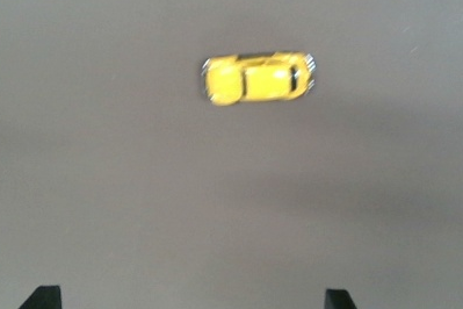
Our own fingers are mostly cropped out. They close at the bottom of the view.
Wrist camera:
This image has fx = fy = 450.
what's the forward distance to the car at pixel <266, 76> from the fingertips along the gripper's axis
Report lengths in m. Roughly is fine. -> 0.28 metres
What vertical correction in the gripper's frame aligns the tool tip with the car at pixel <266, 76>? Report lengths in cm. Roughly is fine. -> Up 8 centimetres
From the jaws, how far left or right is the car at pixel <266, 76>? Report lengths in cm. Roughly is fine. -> Right 5 centimetres
